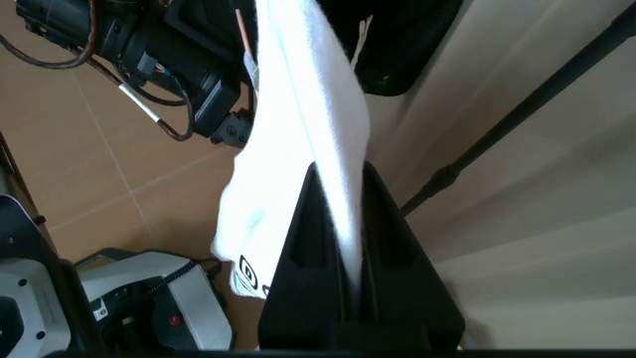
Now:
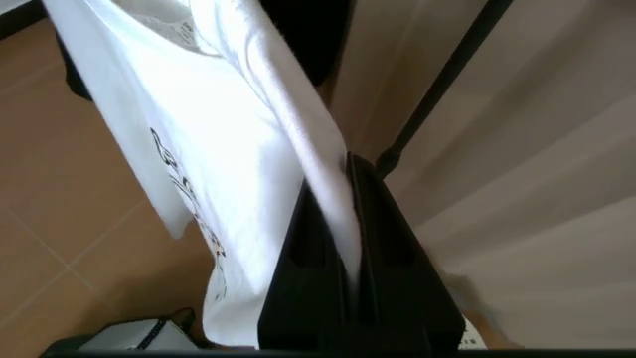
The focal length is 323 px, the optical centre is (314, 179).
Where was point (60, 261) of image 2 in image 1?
[126, 184]
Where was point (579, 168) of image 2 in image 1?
out of view
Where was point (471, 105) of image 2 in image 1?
[545, 150]
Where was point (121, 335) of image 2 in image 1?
[157, 262]
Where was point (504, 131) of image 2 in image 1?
[572, 184]
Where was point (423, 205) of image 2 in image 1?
[465, 238]
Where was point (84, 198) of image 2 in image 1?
[161, 138]
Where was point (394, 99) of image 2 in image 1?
[467, 125]
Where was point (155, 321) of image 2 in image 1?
[187, 261]
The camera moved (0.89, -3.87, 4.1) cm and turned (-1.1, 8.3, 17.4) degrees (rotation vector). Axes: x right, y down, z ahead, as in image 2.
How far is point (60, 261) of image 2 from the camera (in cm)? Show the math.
In image 1: (126, 184)
Lens distortion: small
With the camera's turn undone = (126, 184) rotated by (1.1, -8.3, -17.4) degrees = (69, 247)
Shift in y = 247 − 261 = -14 px
Pixels from centre = 247 − 179 = 68 px
Depth = (focal length × move down − pixels from centre × move ahead) / shift = (323 × (-3.87) − 68 × 4.1) / (-14) = (-1250.01 − 278.8) / (-14) = -1528.81 / (-14) = 109.2 cm
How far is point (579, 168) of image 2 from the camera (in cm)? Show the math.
In image 1: out of view, so can't triangulate
Depth by eye ≈ 52.1 cm
